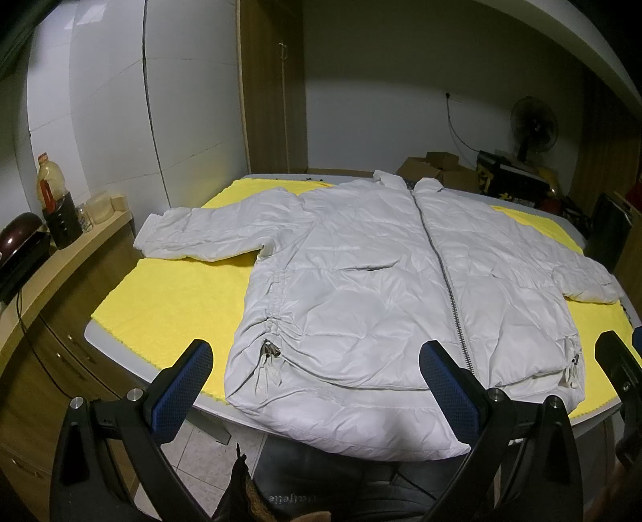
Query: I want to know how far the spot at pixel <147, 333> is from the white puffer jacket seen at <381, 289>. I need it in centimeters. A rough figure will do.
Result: Approx. 37 cm.
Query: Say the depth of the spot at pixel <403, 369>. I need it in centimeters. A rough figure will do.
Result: Approx. 24 cm.
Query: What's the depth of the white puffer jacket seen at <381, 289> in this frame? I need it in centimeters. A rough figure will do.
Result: Approx. 35 cm.
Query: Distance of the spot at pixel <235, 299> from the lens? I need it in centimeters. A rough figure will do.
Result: Approx. 37 cm.
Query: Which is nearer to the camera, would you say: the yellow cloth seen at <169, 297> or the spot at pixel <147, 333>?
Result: The spot at pixel <147, 333>.
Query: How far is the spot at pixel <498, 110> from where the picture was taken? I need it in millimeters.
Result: Approx. 1283 mm.
